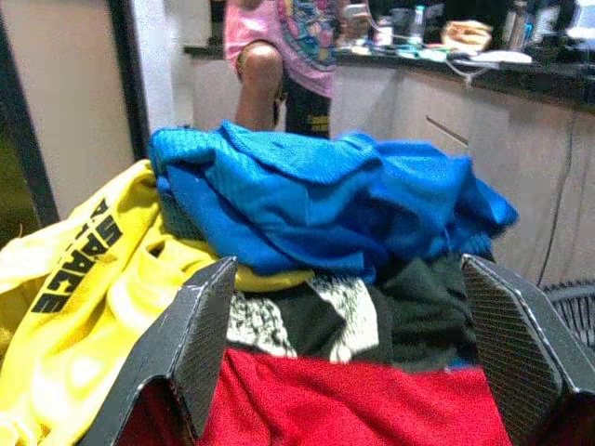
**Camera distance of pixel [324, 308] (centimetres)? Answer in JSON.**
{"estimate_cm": 23.1}

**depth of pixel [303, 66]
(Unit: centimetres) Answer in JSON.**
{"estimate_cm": 113.5}

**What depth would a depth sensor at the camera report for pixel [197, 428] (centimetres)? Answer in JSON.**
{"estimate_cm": 7.2}

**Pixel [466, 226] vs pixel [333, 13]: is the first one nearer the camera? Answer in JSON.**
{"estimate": true}

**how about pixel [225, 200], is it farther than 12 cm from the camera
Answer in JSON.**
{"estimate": true}

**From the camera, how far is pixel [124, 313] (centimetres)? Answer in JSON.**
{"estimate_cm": 20.5}

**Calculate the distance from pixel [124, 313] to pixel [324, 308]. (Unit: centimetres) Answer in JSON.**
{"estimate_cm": 11.4}

